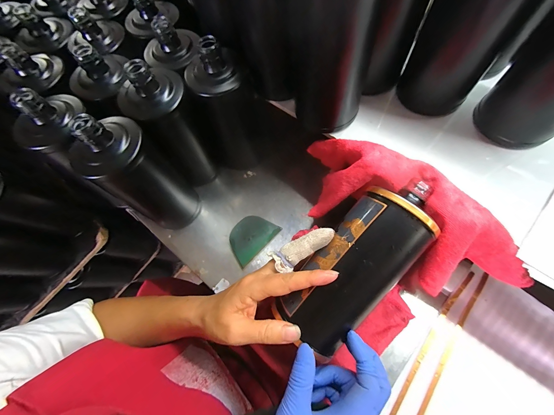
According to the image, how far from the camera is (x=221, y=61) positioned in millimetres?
278

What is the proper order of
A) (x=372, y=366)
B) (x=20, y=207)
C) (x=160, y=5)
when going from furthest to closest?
1. (x=20, y=207)
2. (x=160, y=5)
3. (x=372, y=366)

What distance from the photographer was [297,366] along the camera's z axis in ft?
0.69

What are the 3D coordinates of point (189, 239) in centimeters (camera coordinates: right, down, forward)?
(-13.9, 5.2, 39.2)

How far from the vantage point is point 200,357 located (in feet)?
1.01

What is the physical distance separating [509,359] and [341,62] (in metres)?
0.41

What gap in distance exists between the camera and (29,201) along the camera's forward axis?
0.42 metres

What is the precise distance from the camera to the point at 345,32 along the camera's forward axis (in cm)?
21.1

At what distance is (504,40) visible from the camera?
8.78 inches

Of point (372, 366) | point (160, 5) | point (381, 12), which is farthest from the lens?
point (160, 5)

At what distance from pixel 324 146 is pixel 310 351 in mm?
233

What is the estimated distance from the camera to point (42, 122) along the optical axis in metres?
0.27

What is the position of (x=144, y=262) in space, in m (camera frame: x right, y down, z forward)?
(-0.378, 0.157, 0.699)

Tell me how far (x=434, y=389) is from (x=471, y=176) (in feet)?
0.85

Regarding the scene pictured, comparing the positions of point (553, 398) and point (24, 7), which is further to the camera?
point (24, 7)

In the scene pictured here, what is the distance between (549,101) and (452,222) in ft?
0.48

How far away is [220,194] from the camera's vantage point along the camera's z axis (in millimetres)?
419

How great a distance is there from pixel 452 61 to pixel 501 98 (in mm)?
68

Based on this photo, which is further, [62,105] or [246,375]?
[246,375]

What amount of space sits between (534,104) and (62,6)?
2.069 feet

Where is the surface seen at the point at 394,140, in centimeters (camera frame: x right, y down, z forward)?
(14.4, -8.3, 30.3)

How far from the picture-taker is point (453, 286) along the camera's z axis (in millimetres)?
340

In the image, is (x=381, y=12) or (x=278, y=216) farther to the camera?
(x=278, y=216)
